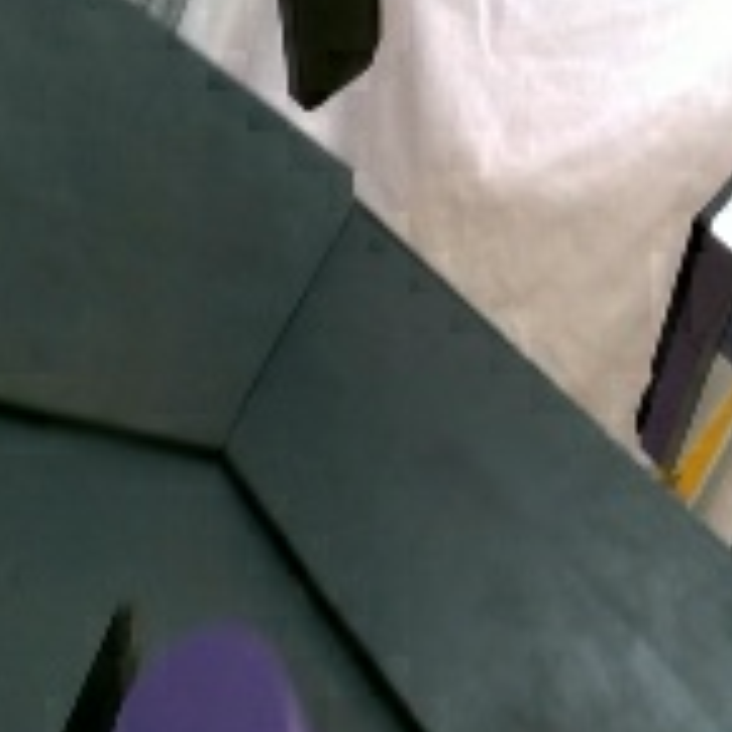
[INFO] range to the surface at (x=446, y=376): 0.550 m
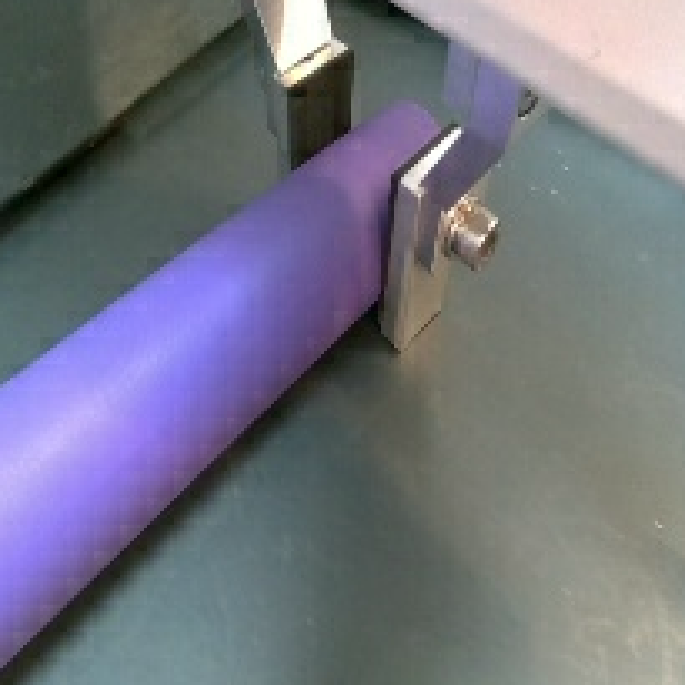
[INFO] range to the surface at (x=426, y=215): 0.123 m
